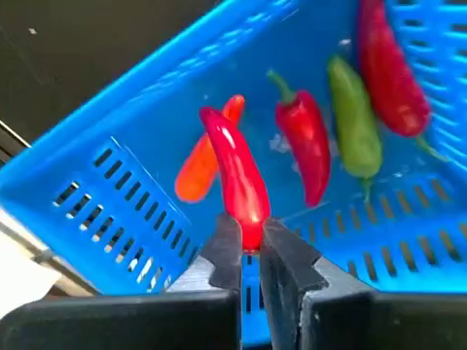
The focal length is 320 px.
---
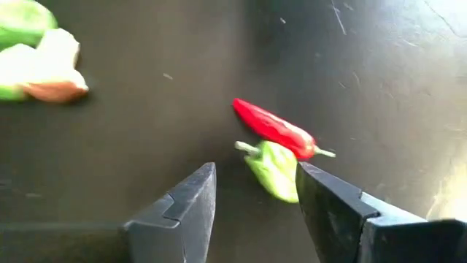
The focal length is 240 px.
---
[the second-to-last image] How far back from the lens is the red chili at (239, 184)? Approximately 0.105m.
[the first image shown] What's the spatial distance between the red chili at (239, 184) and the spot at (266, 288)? Approximately 0.034m.
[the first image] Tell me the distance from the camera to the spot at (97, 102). Approximately 0.090m.
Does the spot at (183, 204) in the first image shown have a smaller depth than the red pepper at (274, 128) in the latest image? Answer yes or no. No.
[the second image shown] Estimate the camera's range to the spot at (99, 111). Approximately 0.139m.
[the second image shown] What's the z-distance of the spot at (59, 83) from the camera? Approximately 0.122m.
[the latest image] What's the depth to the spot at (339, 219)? Approximately 0.070m.
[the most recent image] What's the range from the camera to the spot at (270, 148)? Approximately 0.131m.
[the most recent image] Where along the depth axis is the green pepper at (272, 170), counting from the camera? Approximately 0.129m.
